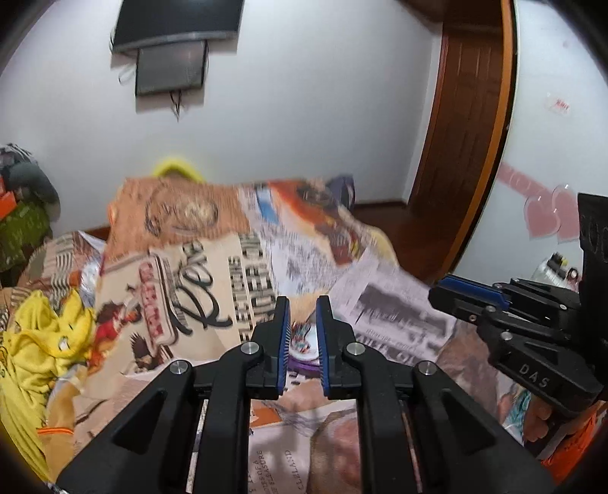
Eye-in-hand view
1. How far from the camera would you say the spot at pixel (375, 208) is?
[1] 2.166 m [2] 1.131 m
[1]
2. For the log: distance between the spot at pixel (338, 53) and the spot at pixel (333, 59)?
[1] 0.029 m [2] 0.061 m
[2]
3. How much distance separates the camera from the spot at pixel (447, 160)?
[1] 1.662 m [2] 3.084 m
[1]
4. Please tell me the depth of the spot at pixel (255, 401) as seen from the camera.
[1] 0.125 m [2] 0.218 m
[2]
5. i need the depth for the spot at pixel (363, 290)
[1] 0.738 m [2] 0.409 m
[2]
